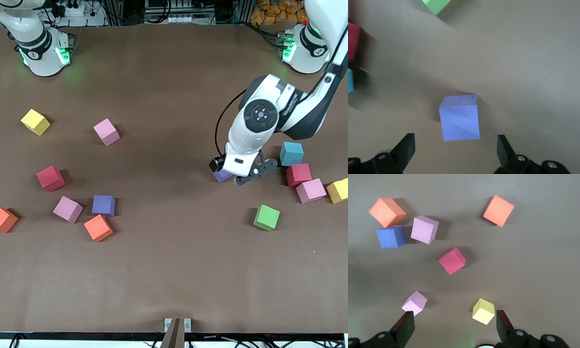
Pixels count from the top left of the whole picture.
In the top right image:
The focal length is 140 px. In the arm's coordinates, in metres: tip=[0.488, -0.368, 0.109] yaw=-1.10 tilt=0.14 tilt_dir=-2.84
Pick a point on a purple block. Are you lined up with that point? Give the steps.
Purple block: pixel (459, 117)
Going straight down, the gripper lands at: (459, 121)
Error right in the picture ≈ 0.001 m
Error up in the picture ≈ 0.008 m
Picture right, in the arm's axes = (cos(yaw), sin(yaw)) = (cos(-1.10), sin(-1.10)) = (0.454, -0.891)
Picture up, in the arm's axes = (-sin(yaw), cos(yaw)) = (0.891, 0.454)
Move = error right × picture right + error up × picture up = 0.001 × (0.454, -0.891) + 0.008 × (0.891, 0.454) = (0.008, 0.003) m
Goal = tip + move = (0.488, -0.368) + (0.008, 0.003) = (0.496, -0.365) m
Length of the move = √(0.008² + 0.003²) = 0.009 m
Lined up (within 0.02 m)? 0.009 < 0.02, so yes
